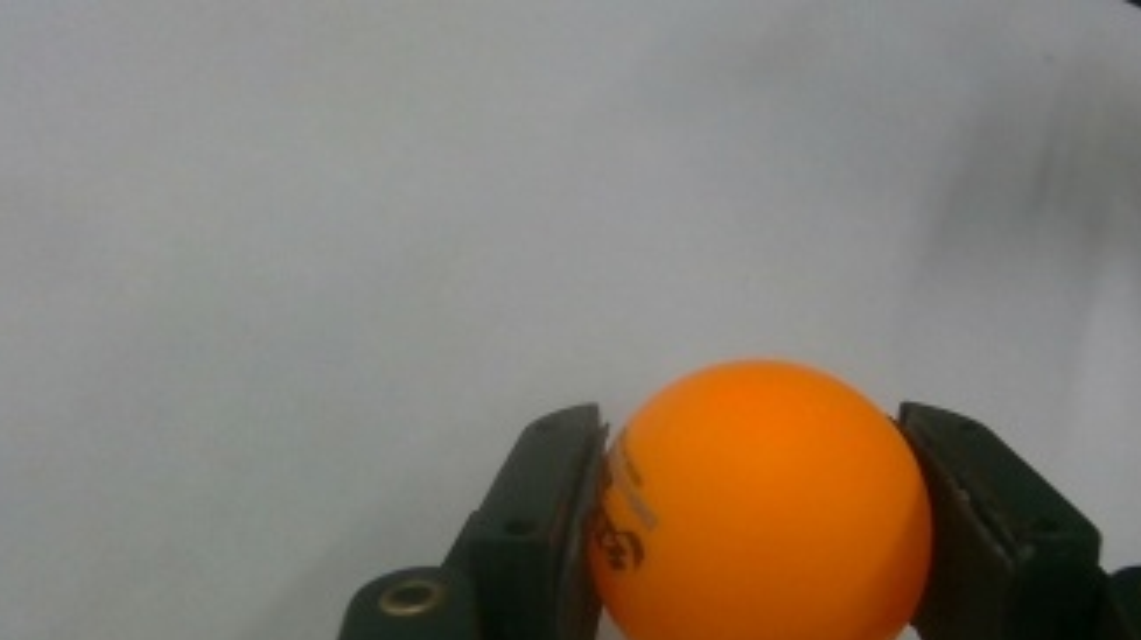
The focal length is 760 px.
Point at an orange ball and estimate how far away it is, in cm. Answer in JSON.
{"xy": [761, 547], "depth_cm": 6.4}
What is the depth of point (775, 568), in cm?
6.4
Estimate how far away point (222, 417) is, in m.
0.131
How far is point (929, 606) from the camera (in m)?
0.083
